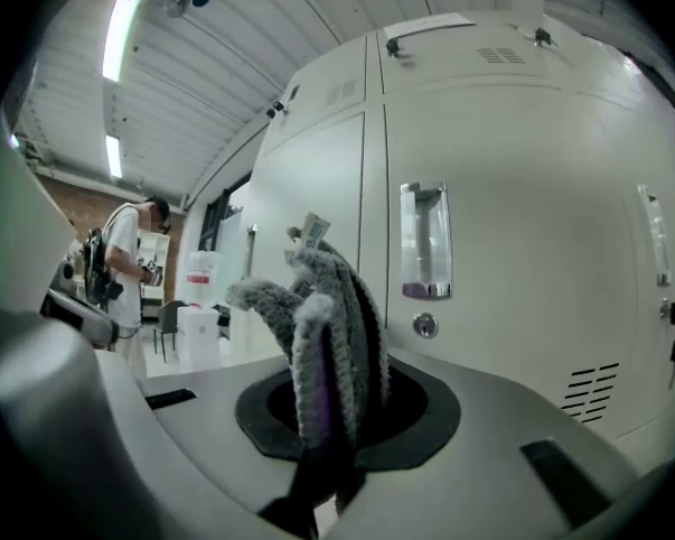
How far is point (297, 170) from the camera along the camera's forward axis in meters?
0.246

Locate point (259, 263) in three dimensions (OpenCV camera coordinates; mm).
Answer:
(-129, -9, 267)

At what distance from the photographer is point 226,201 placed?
96.37 inches

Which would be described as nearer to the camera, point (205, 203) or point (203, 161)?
point (203, 161)

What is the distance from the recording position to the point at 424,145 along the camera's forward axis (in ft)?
0.452

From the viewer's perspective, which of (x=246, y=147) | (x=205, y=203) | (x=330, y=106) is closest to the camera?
(x=330, y=106)

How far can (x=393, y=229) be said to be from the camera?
150mm

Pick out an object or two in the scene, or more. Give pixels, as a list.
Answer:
- cloth [320, 313]

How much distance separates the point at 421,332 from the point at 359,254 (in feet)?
0.299

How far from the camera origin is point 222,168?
1943 mm

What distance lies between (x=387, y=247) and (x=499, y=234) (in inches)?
3.80

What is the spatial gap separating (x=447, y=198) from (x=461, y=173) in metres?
0.031

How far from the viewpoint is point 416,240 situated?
0.449 ft

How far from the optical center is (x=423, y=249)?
5.23 inches

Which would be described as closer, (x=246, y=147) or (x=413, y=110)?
(x=413, y=110)

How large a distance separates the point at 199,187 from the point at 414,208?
12.172ft

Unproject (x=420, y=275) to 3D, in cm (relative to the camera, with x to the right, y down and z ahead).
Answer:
(6.9, 0.5, 13.3)

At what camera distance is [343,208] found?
7.27 inches
